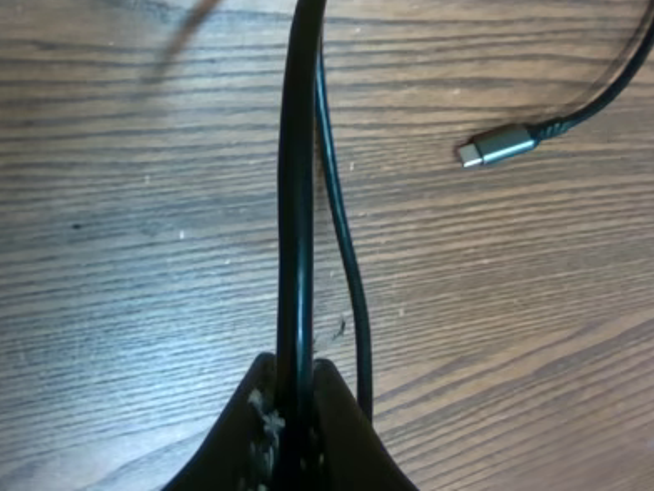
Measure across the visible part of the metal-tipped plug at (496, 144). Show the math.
Real size ≈ 2.9 cm
Edge pixels: (459, 157), (529, 134)
Apparent size = √((529 − 459)² + (157 − 134)²) = 74 px
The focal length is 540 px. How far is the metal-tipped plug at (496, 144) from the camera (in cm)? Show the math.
Depth = focal length × real size / apparent size = 540 × 2.9 / 74 = 21.2 cm
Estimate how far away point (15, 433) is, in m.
0.188
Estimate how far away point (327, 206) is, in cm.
19.9
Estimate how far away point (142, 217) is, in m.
0.179
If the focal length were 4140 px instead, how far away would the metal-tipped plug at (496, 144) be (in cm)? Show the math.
Depth = focal length × real size / apparent size = 4140 × 2.9 / 74 = 162.2 cm
